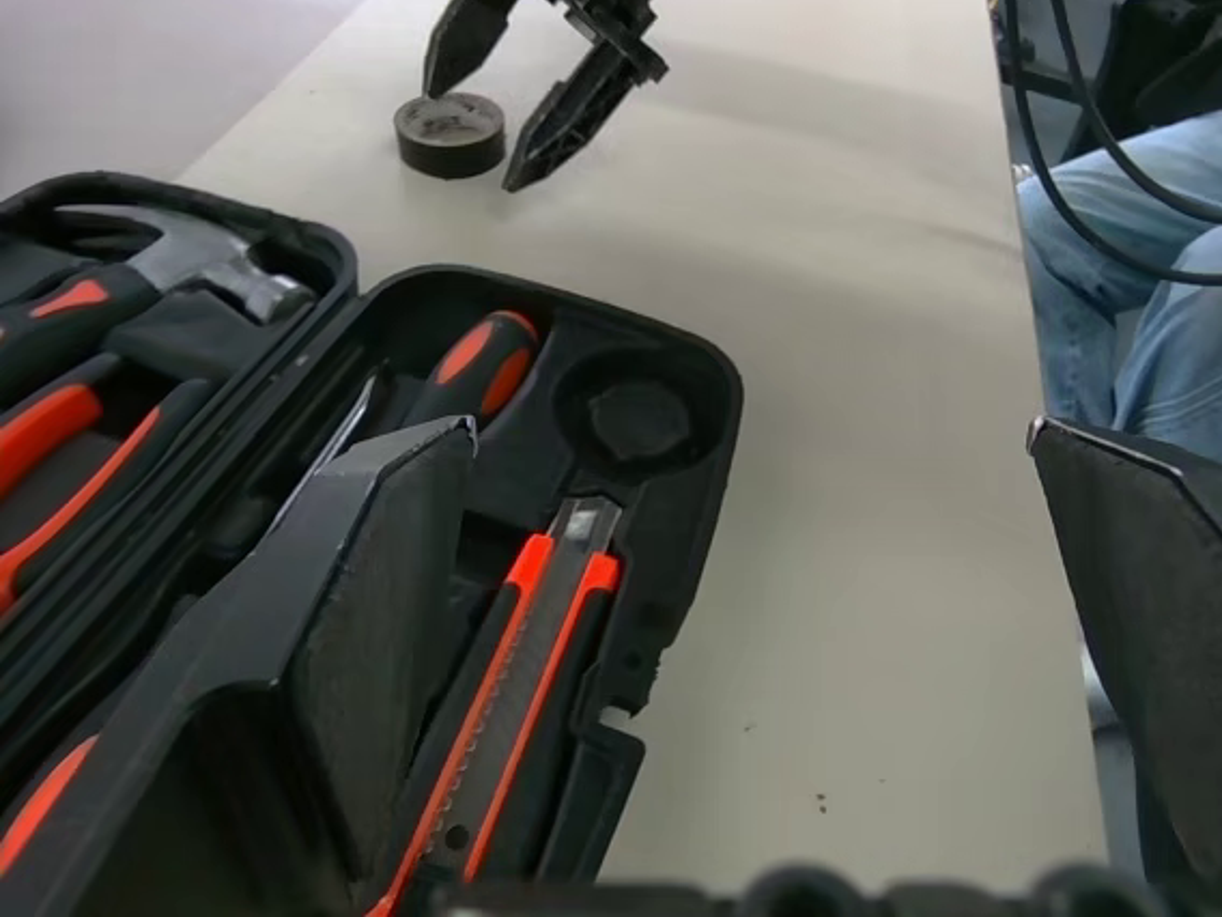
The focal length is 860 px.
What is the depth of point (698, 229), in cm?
38.8
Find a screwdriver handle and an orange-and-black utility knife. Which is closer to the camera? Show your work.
Screwdriver handle: at (485, 367), depth ≈ 28.3 cm
Orange-and-black utility knife: at (566, 571), depth ≈ 24.0 cm
Comparison: 24.0 < 28.3
Answer: orange-and-black utility knife
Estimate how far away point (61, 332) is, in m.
0.27
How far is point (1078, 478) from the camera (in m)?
0.09
